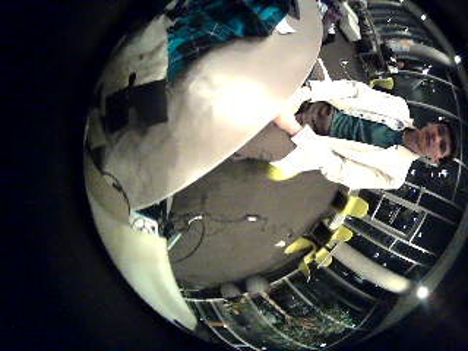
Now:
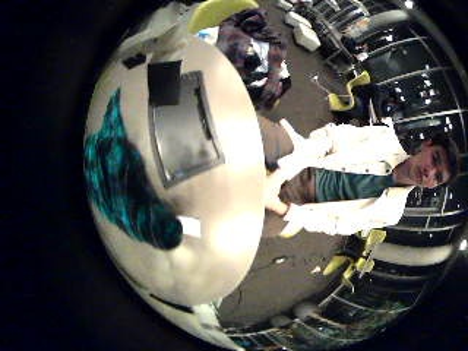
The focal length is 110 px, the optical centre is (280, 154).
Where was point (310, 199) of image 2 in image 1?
[323, 133]
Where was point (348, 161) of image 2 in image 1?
[369, 108]
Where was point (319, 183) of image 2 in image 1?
[335, 122]
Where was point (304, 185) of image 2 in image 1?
[321, 118]
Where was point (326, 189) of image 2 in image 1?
[341, 128]
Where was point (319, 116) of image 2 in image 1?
hidden
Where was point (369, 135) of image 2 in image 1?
[388, 97]
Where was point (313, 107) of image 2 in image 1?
hidden
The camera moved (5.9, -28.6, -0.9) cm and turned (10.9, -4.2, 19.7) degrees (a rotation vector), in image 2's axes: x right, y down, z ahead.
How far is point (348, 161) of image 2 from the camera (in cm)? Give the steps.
Match in image 1: (369, 108)
Lens distortion: too large to triangulate
Estimated depth ≈ 39.6 cm
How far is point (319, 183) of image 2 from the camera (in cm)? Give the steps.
Match in image 1: (335, 122)
Lens distortion: too large to triangulate
Estimated depth ≈ 49.4 cm
